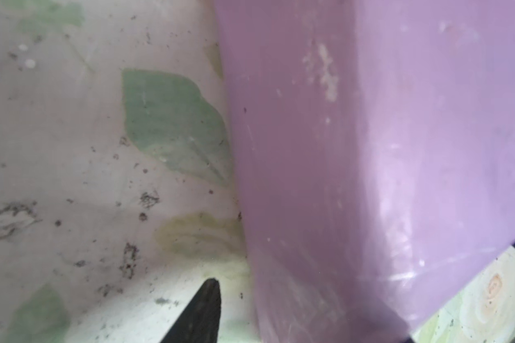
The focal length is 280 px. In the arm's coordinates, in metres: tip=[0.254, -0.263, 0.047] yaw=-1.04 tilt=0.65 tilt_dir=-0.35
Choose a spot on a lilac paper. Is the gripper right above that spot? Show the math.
Lilac paper: pixel (413, 23)
Going straight down, the gripper lands at: (244, 252)
Error right in the picture ≈ 0.001 m
Error up in the picture ≈ 0.073 m
Picture right, in the arm's axes = (cos(yaw), sin(yaw)) = (cos(-1.04), sin(-1.04)) = (0.506, -0.862)
Picture up, in the arm's axes = (-sin(yaw), cos(yaw)) = (0.862, 0.506)
Move = error right · picture right + error up · picture up = 0.001 · (0.506, -0.862) + 0.073 · (0.862, 0.506) = (0.063, 0.036) m
New position = tip + move = (0.254, -0.263) + (0.063, 0.036) = (0.317, -0.227) m
Length of the move = √(0.063² + 0.036²) = 0.073 m
Lined up (within 0.02 m)? 0.073 ≥ 0.02, so no
